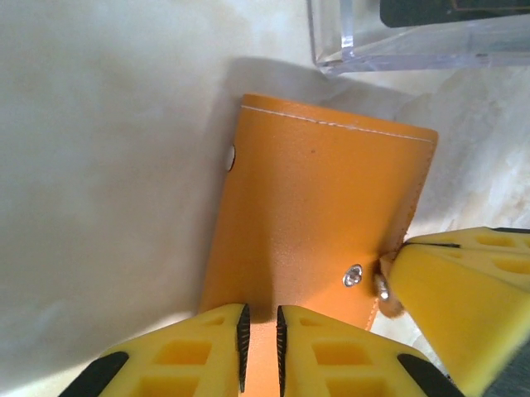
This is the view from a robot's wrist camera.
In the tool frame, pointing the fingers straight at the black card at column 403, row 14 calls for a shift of 36 mm right and 79 mm up.
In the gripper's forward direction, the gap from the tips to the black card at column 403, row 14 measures 27 mm.
